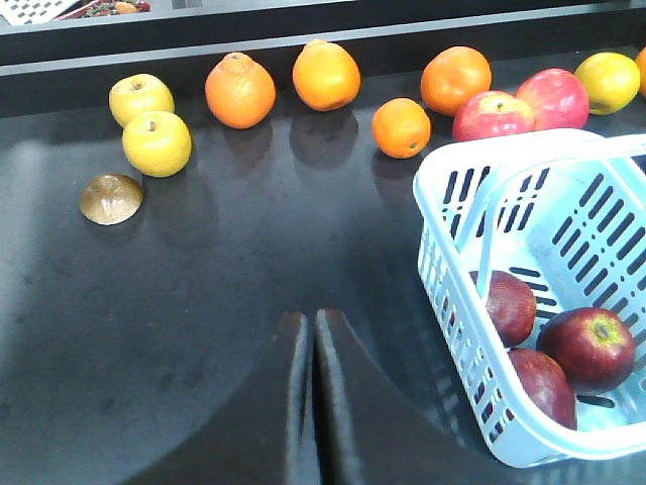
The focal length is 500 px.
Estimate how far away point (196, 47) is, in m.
0.699
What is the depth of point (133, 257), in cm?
56.0
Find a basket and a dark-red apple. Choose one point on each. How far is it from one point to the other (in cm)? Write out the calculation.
Basket: at (541, 206), depth ~ 53.0 cm
Dark-red apple: at (586, 338), depth ~ 41.8 cm
Offset in the image plane ~ 11.4 cm
Depth offset = 53.0 - 41.8 = 11.2 cm
Total distance = sqrt(offset in the image plane**2 + depth offset**2) = sqrt(11.4**2 + 11.2**2) = 16.0 cm
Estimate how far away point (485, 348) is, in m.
0.354
